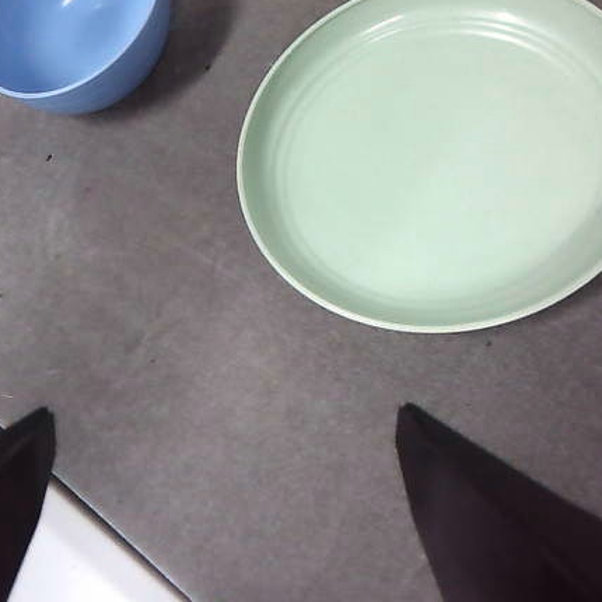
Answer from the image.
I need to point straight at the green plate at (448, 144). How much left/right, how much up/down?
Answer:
11.7 centimetres to the right / 1.6 centimetres up.
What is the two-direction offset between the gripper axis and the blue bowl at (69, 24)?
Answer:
11.2 centimetres to the left / 7.6 centimetres up.
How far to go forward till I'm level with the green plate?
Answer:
23.2 centimetres.
